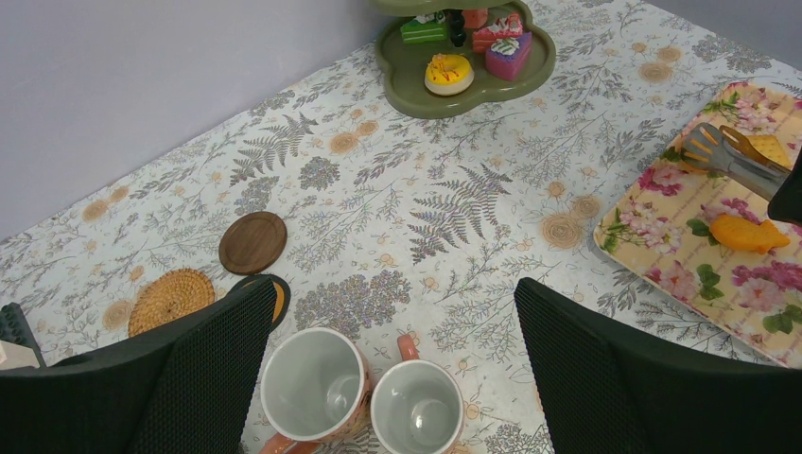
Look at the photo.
Measure the width of the dark coaster near <254, 238> from the image. (Unit: cm)

roughly 8.6 cm

What is the distance between the camera and the yellow floral tray near <739, 288>? (Unit: cm)

roughly 37.0 cm

Next, the distance between the orange fish-shaped cookie near <741, 235> and the dark coaster near <254, 238>. (Unit: cm)

roughly 51.8 cm

ok so the orange fish-shaped cookie near <741, 235> and the woven coaster near <179, 293>, which one is further away from the camera in this shot

the woven coaster

